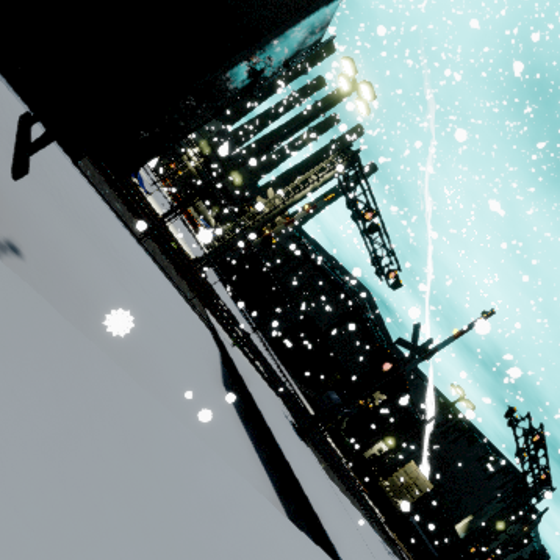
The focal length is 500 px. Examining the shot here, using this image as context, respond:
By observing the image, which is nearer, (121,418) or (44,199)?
(121,418)

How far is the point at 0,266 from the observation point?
3.21m

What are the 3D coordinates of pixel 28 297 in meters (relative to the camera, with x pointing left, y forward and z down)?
(1.63, 3.28, 0.13)

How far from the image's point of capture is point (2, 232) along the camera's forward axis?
5108mm

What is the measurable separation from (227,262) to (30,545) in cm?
4701

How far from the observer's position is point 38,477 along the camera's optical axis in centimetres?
210

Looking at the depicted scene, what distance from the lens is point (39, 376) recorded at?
273 cm

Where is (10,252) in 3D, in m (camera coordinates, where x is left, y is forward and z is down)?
(2.60, 4.90, -0.25)

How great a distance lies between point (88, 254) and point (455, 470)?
6487cm

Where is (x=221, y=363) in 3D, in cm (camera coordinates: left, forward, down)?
(141, 1202, 206)

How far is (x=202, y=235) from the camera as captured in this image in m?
5.50

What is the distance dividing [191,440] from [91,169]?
25.9ft

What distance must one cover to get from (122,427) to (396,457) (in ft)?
167

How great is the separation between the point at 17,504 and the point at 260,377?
14.1 meters

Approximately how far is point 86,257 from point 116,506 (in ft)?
18.6

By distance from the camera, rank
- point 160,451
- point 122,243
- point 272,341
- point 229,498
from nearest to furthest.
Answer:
point 160,451 < point 229,498 < point 122,243 < point 272,341

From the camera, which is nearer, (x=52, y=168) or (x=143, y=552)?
(x=143, y=552)

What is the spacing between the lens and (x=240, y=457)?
323 inches

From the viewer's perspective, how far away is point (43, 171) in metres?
8.23

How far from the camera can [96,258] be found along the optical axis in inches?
320

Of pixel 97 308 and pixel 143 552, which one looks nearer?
pixel 143 552

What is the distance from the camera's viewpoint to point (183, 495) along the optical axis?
136 inches

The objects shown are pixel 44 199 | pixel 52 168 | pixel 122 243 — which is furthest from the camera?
pixel 122 243
